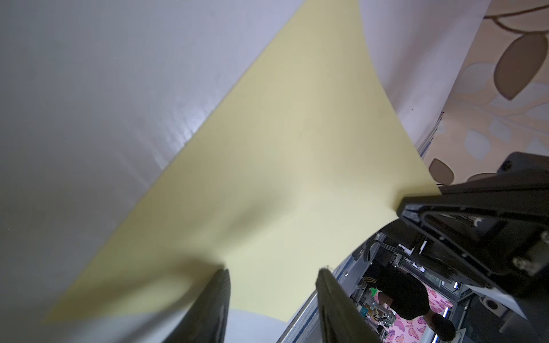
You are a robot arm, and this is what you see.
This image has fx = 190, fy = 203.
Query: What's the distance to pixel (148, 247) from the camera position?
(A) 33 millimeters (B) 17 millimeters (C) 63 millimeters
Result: (C) 63 millimeters
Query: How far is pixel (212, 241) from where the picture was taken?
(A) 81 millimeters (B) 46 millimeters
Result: (A) 81 millimeters
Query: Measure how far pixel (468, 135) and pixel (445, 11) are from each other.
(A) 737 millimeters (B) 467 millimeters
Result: (B) 467 millimeters
